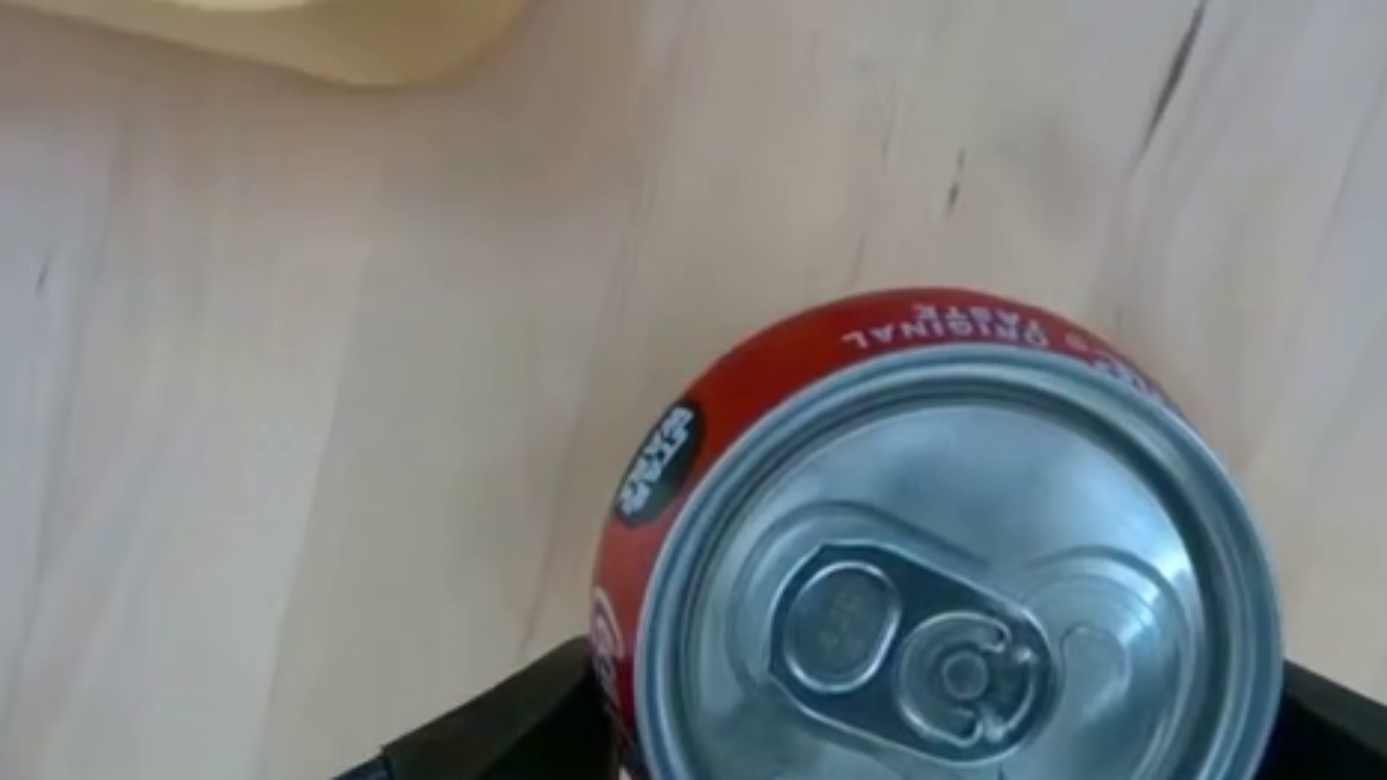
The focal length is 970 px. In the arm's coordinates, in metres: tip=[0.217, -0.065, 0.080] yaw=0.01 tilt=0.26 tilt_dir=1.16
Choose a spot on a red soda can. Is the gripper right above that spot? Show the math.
Red soda can: pixel (945, 674)
Where the gripper would land: (877, 686)
Offset right in the picture ≈ 0.002 m
Offset up in the picture ≈ 0.008 m
Picture right, in the arm's axes = (cos(yaw), sin(yaw)) = (cos(0.01), sin(0.01)) = (1.000, 0.010)
Picture up, in the arm's axes = (-sin(yaw), cos(yaw)) = (-0.010, 1.000)
Move = offset right × picture right + offset up × picture up = 0.002 × (1.000, 0.010) + 0.008 × (-0.010, 1.000) = (0.002, 0.008) m
New position = tip + move = (0.217, -0.065) + (0.002, 0.008) = (0.219, -0.057) m
Length of the move = √(0.002² + 0.008²) = 0.008 m
Lined up (within 0.02 m)? 0.008 < 0.02, so yes
